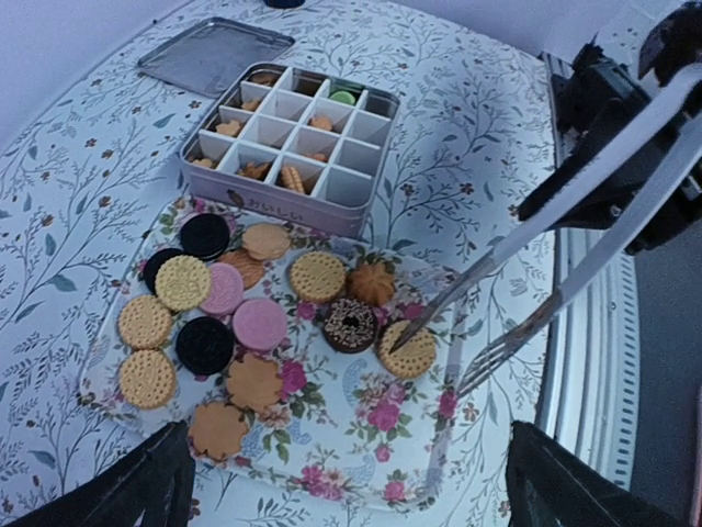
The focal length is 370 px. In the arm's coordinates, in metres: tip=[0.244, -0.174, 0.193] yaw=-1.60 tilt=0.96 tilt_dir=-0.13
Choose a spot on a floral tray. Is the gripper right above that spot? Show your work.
Floral tray: pixel (352, 433)
Where the gripper would land: (311, 449)
Gap right in the picture ≈ 0.032 m
Gap up in the picture ≈ 0.013 m
Picture right, in the arm's axes = (cos(yaw), sin(yaw)) = (cos(-1.60), sin(-1.60)) = (-0.029, -1.000)
Picture up, in the arm's axes = (-sin(yaw), cos(yaw)) = (1.000, -0.029)
Move = gap right × picture right + gap up × picture up = 0.032 × (-0.029, -1.000) + 0.013 × (1.000, -0.029) = (0.012, -0.032) m
Goal = tip + move = (0.244, -0.174) + (0.012, -0.032) = (0.256, -0.206) m
Length of the move = √(0.012² + (-0.032)²) = 0.034 m
Lined up (within 0.02 m)? 0.034 ≥ 0.02, so no
